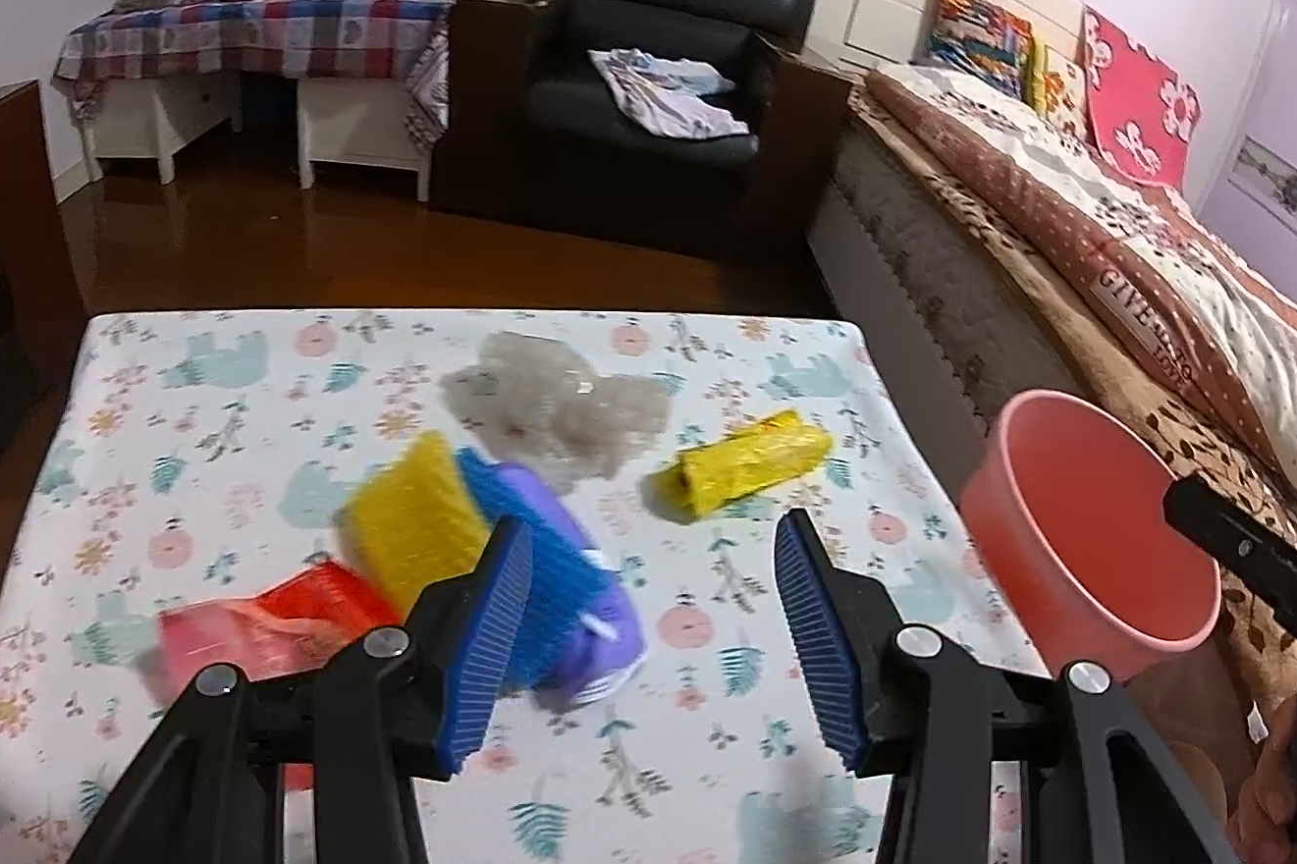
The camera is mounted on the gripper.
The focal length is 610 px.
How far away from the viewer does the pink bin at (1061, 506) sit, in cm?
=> 40.9 centimetres
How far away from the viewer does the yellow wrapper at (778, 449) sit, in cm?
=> 29.6 centimetres
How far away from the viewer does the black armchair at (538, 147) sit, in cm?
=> 128.2 centimetres
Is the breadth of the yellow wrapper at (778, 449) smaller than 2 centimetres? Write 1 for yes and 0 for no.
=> 0
